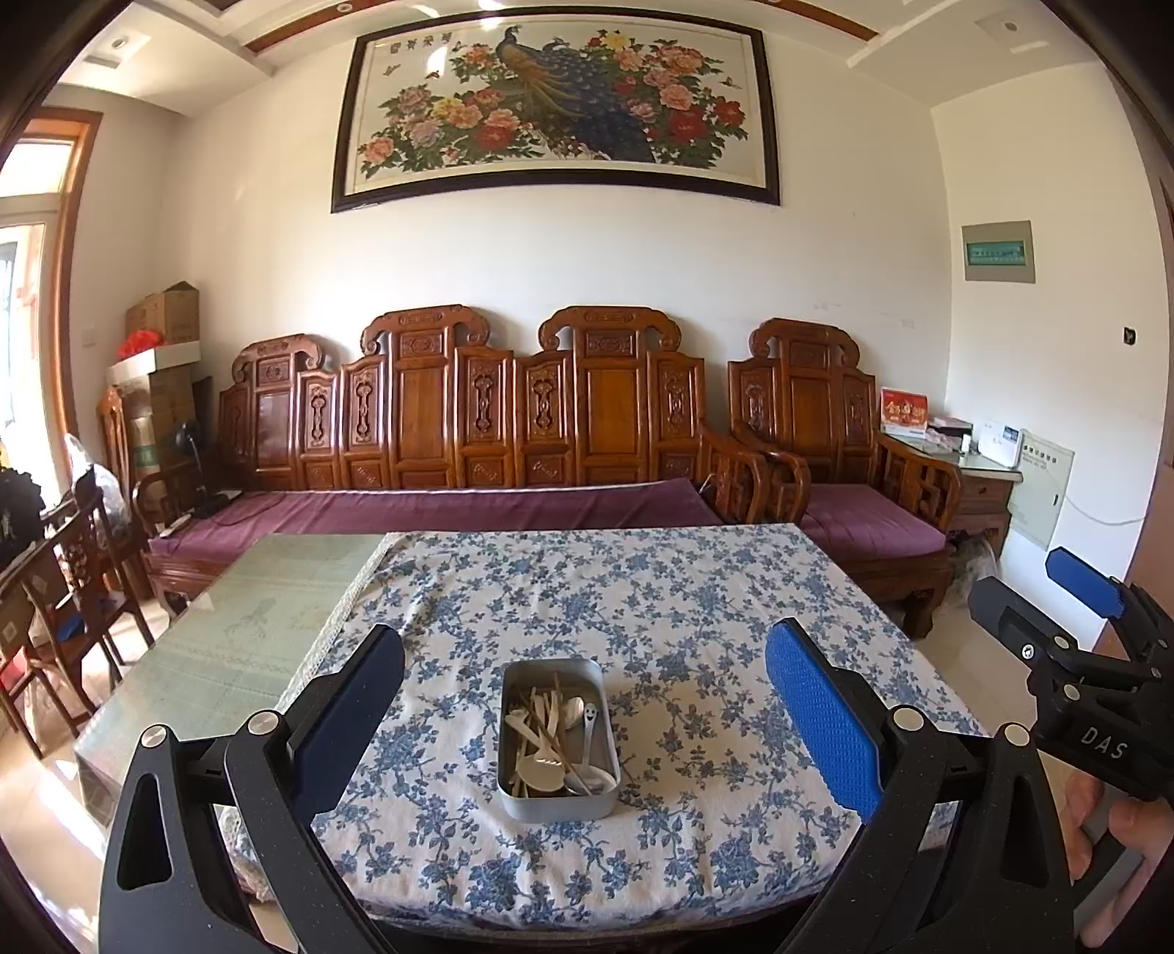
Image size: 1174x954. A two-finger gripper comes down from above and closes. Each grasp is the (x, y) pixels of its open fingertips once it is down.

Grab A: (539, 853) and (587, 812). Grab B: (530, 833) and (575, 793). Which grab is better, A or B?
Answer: B

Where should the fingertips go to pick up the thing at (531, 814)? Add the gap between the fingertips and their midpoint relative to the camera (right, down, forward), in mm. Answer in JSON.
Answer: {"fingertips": [[558, 793], [574, 832]], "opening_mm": 52, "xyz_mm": [-20, 310, 369]}

